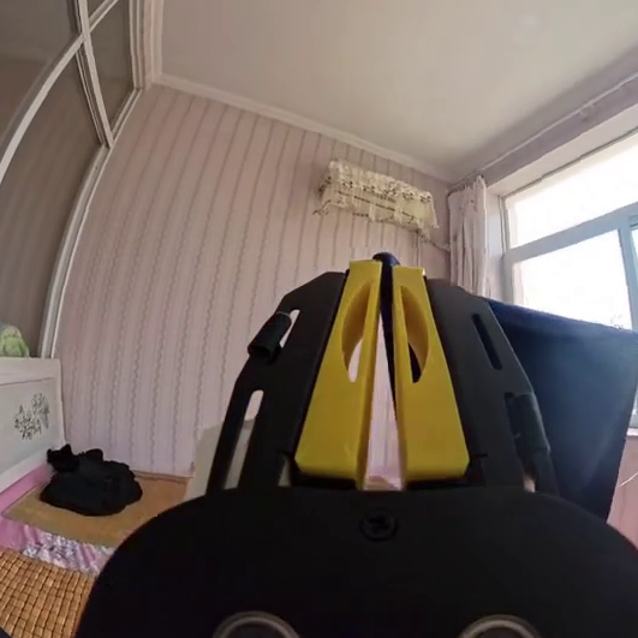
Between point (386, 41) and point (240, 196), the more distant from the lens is point (240, 196).
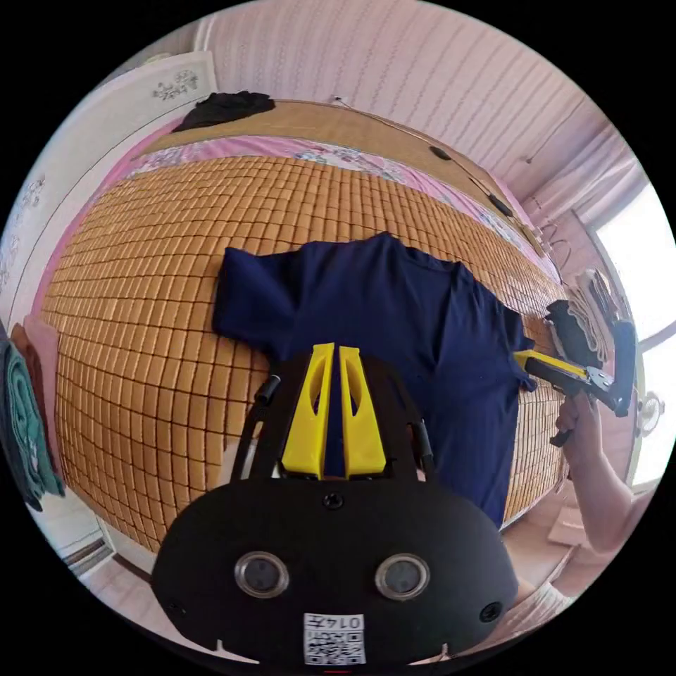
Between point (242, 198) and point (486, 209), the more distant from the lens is point (486, 209).
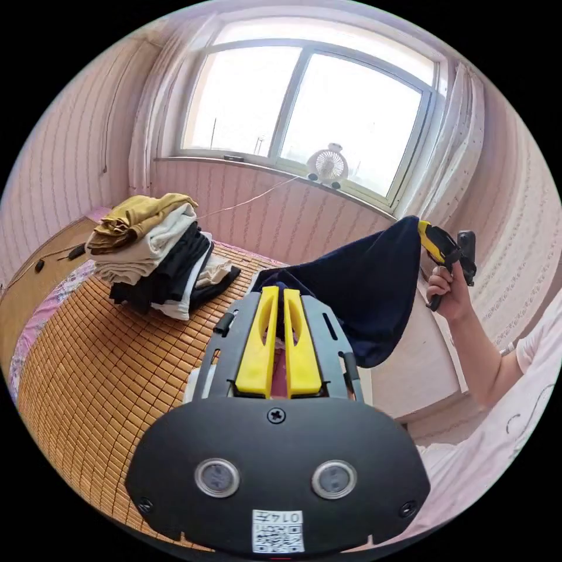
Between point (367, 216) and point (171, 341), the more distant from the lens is point (367, 216).
